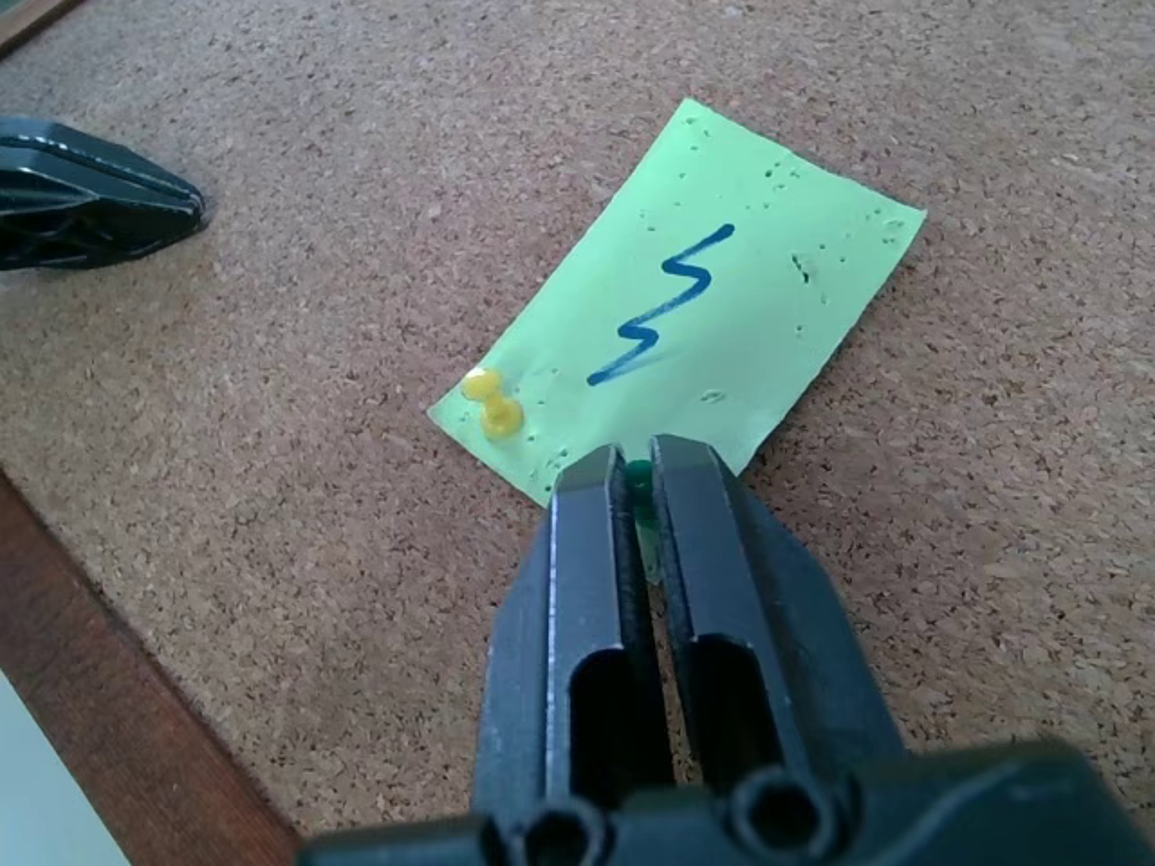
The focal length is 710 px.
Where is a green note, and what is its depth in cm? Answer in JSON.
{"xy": [728, 269], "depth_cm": 13.9}
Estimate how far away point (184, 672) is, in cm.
11.7
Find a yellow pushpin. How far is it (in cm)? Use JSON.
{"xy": [502, 415], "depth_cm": 13.1}
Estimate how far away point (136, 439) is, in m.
0.140
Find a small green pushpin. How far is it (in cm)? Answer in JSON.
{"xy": [639, 469], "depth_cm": 10.3}
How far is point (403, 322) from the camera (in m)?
0.145
